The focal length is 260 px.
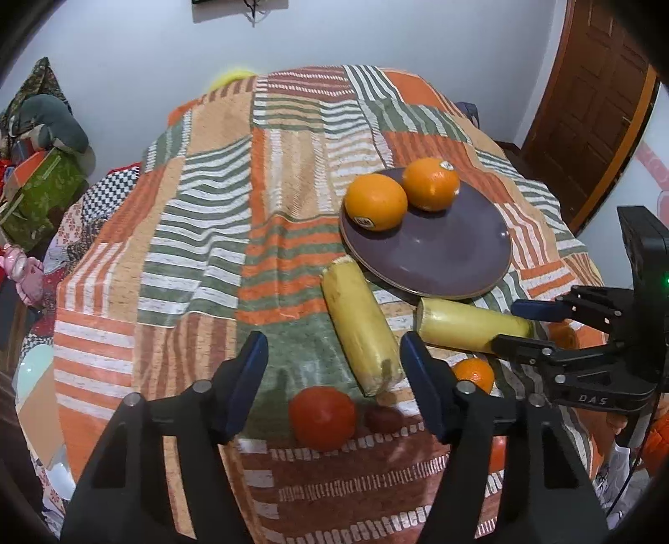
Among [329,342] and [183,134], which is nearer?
[329,342]

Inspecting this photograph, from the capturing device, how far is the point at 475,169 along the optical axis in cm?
36.1

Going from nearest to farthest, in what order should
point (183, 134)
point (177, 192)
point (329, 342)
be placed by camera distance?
1. point (329, 342)
2. point (177, 192)
3. point (183, 134)

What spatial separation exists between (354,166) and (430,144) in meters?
0.152

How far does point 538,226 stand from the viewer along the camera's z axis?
262 mm

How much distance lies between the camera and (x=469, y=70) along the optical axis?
3.421ft

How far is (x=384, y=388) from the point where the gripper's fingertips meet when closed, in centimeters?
6.5

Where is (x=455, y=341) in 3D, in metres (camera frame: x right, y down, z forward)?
(0.092, 0.055, 0.176)

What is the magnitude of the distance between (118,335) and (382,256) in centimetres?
26.6

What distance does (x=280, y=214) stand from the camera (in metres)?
0.259

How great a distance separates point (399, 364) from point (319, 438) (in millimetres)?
71

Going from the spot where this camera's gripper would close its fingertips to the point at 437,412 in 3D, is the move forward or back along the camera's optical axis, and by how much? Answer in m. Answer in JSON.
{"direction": "back", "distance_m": 0.067}

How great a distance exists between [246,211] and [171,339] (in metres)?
0.168

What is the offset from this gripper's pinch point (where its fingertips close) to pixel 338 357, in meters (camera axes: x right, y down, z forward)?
(0.002, 0.032, 0.058)

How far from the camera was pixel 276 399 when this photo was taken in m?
0.169

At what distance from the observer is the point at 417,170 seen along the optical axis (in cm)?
25.0

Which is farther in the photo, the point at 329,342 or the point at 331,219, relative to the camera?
the point at 331,219

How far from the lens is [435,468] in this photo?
0.426 ft

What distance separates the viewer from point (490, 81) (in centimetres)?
111.2

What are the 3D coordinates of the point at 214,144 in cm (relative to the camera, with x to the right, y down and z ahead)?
(-19.3, -20.0, 34.4)

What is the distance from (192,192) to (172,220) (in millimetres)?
56

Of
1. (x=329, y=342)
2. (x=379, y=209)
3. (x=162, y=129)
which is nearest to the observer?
(x=329, y=342)

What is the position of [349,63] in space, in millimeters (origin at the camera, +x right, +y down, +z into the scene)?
(66, -998, 951)

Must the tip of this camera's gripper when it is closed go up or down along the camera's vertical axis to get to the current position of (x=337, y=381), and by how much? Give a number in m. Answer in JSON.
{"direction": "down", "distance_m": 0.048}

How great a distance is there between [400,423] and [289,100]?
47.5 centimetres

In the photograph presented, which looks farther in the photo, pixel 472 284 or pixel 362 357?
pixel 472 284

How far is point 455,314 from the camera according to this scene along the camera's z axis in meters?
0.179
